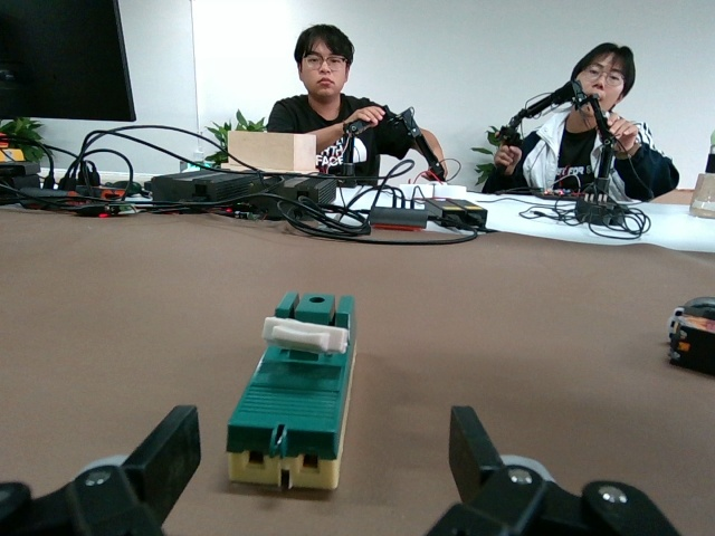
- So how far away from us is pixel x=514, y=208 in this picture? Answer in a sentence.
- Pixel x=514, y=208 sits 103 centimetres from the camera.
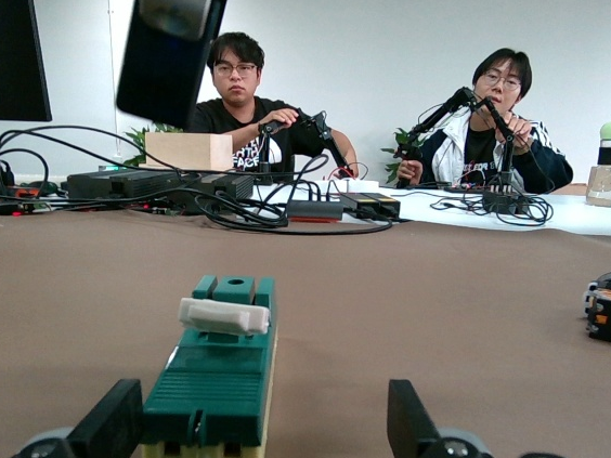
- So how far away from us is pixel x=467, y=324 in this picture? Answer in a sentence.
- Pixel x=467, y=324 sits 31 centimetres from the camera.
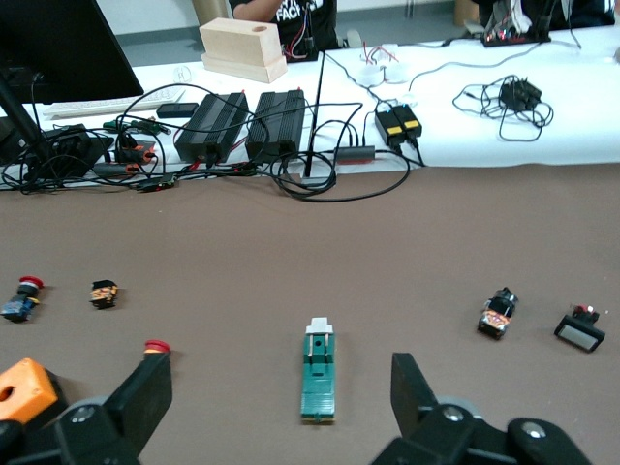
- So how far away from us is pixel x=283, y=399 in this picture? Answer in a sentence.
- Pixel x=283, y=399 sits 53 centimetres from the camera.
